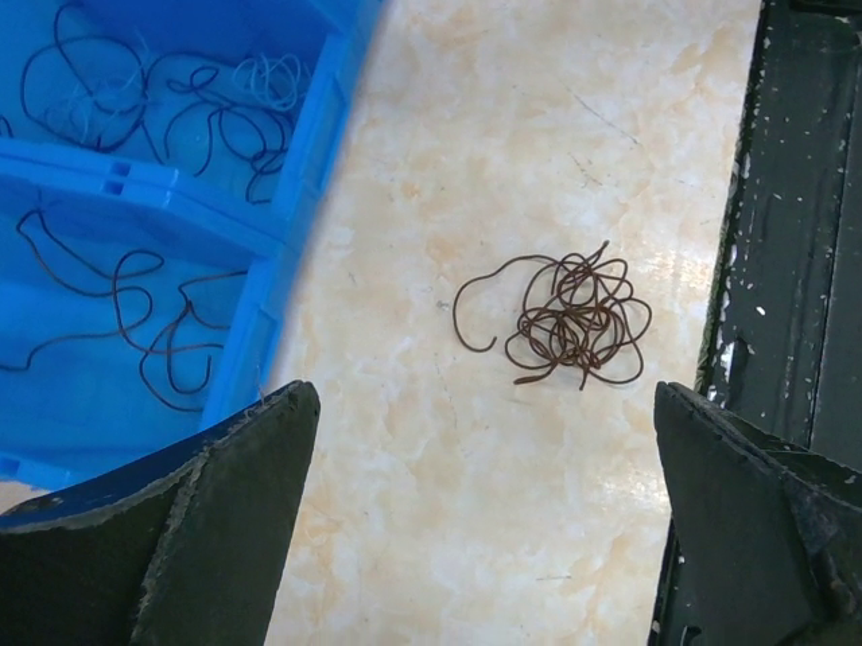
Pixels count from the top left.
1. Range to the blue bin at (55, 255)?
15.9 in.
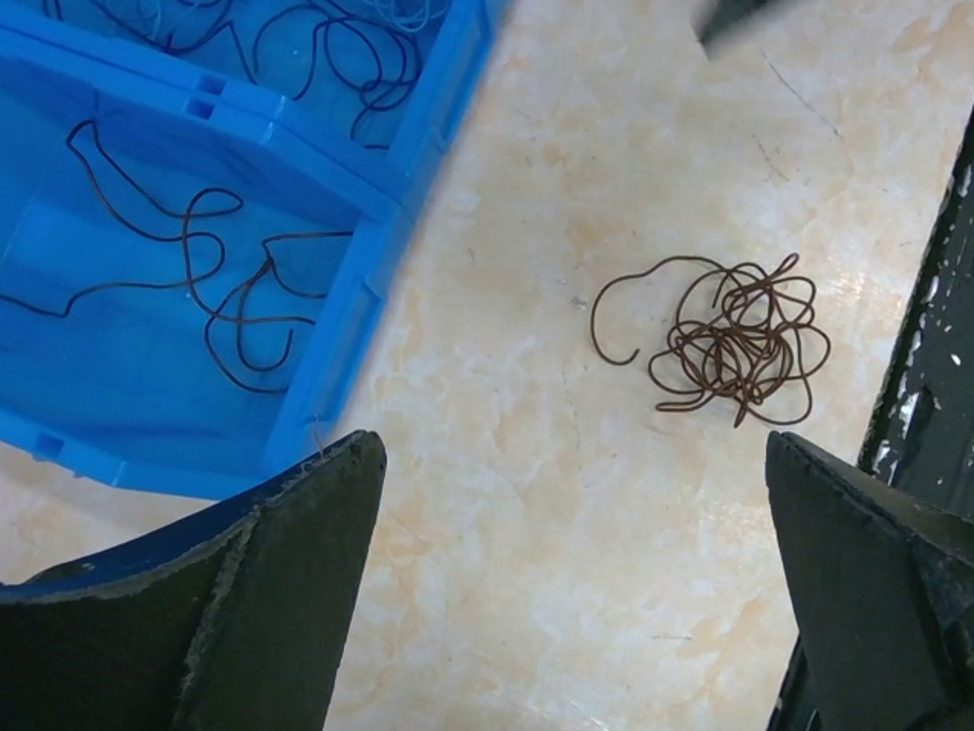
2. Range to the blue bin at (5, 172)?
13.8 in.
